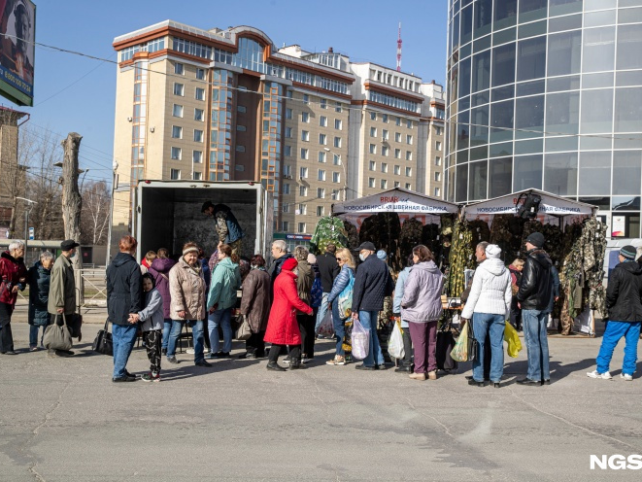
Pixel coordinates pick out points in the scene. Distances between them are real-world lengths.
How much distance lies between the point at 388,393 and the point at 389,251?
24.5 ft

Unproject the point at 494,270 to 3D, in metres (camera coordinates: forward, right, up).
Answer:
(9.06, 2.30, -0.39)

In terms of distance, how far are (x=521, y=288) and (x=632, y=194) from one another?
20.9 meters

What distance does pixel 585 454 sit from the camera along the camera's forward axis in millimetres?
6050

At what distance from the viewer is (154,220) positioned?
1499 centimetres

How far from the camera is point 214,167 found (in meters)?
67.7

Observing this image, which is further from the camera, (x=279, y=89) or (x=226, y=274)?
(x=279, y=89)

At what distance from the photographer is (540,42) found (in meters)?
29.1

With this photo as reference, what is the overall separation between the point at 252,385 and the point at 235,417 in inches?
70.5

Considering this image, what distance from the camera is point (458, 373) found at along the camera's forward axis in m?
10.3

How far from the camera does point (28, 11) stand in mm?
20386

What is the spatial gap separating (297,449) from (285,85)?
6761 centimetres

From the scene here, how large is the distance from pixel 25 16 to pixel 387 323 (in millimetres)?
15194

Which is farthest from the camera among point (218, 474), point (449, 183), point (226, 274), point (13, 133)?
point (13, 133)

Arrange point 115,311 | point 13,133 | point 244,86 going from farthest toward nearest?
point 244,86 → point 13,133 → point 115,311

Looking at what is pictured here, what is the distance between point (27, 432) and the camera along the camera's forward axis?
6.46 m

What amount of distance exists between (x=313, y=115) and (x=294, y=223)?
12.1 metres

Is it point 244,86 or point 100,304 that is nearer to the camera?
point 100,304

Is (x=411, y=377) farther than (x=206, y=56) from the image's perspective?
No

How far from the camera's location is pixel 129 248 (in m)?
8.89

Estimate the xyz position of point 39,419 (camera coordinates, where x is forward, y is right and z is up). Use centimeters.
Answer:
(698, -282, -179)

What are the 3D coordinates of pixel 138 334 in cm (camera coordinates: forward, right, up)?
(922, -242, -125)

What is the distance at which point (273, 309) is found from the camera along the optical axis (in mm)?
9869
